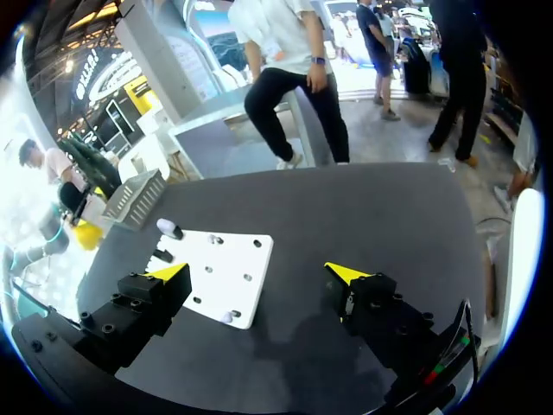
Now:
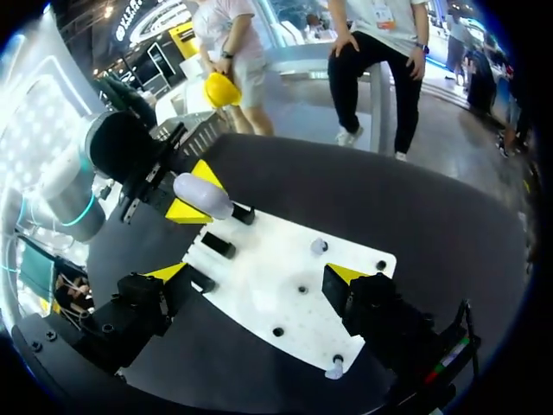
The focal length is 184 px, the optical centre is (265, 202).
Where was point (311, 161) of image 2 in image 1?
[221, 190]
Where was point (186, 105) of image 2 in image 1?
[144, 163]
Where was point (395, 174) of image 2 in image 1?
[277, 181]
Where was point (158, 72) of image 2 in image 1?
[118, 130]
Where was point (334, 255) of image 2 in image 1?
[229, 244]
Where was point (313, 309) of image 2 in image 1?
[219, 281]
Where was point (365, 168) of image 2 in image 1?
[255, 184]
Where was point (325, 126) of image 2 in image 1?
[269, 159]
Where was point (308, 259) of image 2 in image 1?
[214, 251]
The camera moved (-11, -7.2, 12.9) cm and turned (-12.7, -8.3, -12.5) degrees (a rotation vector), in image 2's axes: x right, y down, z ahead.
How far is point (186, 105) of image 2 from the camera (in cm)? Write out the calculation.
Same point in image 1: (144, 163)
Lens distortion: too large to triangulate
Depth ≈ 133.3 cm
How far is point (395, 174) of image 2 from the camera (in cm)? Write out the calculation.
Same point in image 1: (277, 181)
Lens distortion: too large to triangulate
Depth ≈ 24.2 cm
